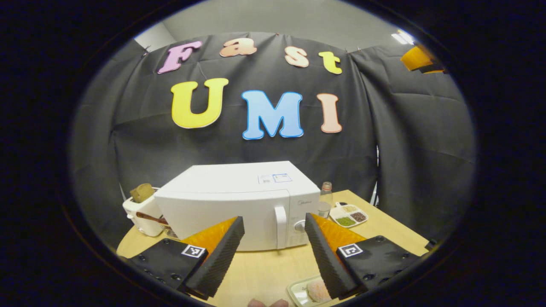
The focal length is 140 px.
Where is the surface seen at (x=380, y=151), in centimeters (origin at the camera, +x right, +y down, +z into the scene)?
(85.8, -3.5, 84.3)

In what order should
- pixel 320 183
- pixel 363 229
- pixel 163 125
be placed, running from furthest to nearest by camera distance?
pixel 320 183 → pixel 163 125 → pixel 363 229

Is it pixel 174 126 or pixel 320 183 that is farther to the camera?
pixel 320 183

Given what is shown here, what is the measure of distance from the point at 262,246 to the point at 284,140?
659 millimetres

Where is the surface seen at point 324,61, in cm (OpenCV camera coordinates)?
(42.8, -90.0, 82.0)

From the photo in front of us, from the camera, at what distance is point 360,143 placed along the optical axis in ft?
3.002

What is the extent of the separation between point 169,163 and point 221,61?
806 mm

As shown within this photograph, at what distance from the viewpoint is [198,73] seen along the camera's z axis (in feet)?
2.023

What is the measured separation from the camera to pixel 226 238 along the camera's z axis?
9.1cm

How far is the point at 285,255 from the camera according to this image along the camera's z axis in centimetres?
32.3

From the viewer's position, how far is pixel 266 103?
2.534 feet

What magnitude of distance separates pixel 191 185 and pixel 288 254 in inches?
15.38

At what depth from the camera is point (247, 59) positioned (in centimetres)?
69.0

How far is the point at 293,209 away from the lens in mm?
307

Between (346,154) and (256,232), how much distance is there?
87.5cm

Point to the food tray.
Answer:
(308, 290)

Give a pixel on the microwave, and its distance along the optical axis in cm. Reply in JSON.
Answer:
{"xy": [238, 204], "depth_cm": 28.4}

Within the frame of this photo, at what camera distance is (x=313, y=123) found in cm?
85.2

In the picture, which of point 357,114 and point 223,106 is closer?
point 223,106
